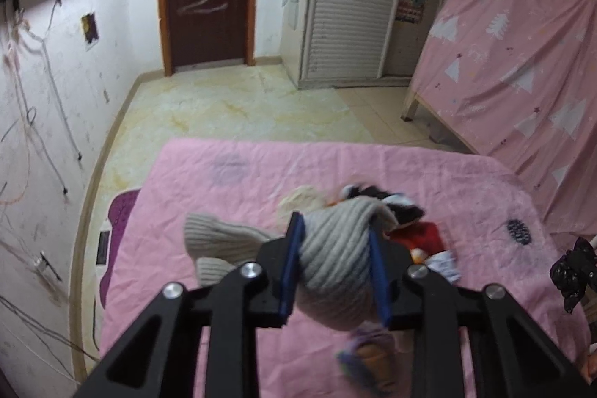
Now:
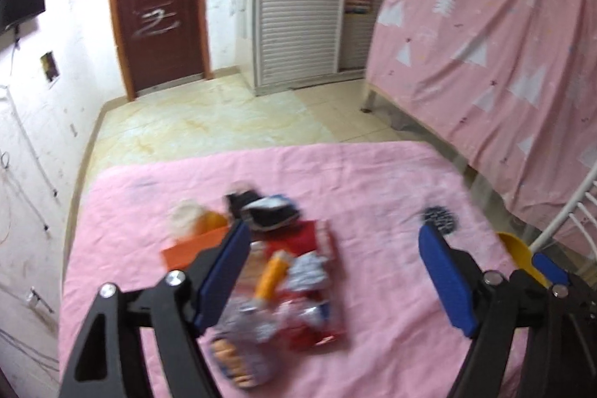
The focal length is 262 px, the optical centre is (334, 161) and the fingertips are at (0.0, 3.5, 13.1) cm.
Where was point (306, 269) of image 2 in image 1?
[445, 267]
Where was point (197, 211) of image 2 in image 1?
[318, 202]
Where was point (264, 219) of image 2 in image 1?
[401, 217]
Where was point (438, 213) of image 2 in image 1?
[517, 226]
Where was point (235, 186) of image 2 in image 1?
[355, 179]
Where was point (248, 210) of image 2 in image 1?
[386, 206]
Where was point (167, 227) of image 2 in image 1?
[267, 216]
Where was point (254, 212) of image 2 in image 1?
[392, 209]
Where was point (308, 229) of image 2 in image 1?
[431, 230]
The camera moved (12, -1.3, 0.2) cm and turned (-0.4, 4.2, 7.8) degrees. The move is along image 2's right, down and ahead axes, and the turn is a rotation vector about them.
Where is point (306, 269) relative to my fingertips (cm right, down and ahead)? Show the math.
Same point in image 1: (445, 267)
Lens distortion: too large to triangulate
Estimated depth ≈ 21.0 cm
Right of the camera ≈ -2.3 cm
Down from the camera ≈ 9.2 cm
From the fingertips = (right, down, depth) − fingertips = (-2.3, 9.2, 21.0) − (0.0, 3.5, 13.1) = (-2.3, 5.7, 7.9) cm
Between the fingers? no
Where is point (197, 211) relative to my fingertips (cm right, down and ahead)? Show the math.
Same point in image 1: (318, 202)
Lens distortion: too large to triangulate
Estimated depth ≈ 24.4 cm
Right of the camera ≈ -14.3 cm
Down from the camera ≈ 5.3 cm
From the fingertips = (right, down, depth) − fingertips = (-14.3, 5.3, 24.4) − (0.0, 3.5, 13.1) = (-14.3, 1.8, 11.3) cm
Between the fingers? no
